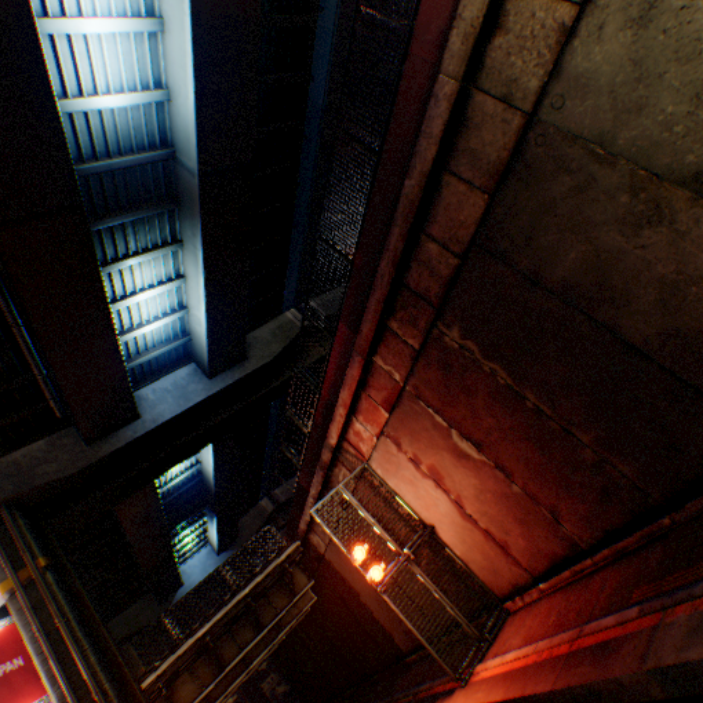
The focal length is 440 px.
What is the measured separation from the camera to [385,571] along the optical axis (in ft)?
36.4

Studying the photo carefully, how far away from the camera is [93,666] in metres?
14.4

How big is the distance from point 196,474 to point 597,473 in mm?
27754

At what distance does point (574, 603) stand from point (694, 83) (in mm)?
8002

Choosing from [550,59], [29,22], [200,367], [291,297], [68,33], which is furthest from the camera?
[291,297]

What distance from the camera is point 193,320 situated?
19.0 metres

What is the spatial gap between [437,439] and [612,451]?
3746mm

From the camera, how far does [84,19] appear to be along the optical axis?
9759 millimetres

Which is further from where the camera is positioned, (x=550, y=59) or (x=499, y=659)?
(x=499, y=659)

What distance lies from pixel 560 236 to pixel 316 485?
12.3 m

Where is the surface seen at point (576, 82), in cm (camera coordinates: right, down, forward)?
(269, -323, 503)

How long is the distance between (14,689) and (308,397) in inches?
888

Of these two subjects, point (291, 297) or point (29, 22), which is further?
point (291, 297)

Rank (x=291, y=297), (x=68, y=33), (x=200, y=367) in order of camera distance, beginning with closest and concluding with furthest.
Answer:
(x=68, y=33)
(x=200, y=367)
(x=291, y=297)

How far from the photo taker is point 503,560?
1045 centimetres

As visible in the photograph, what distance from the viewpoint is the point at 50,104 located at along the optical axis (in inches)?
369

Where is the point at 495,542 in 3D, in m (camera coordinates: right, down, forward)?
(3.29, 4.31, 10.35)

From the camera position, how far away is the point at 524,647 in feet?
27.5

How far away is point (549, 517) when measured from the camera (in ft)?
28.8

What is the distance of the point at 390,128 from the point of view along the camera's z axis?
7333 mm

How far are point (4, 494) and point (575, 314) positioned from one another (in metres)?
19.3

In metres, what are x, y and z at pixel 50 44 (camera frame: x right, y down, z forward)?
(-7.06, -7.21, 9.93)

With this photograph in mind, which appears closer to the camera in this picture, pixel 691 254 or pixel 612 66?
pixel 612 66
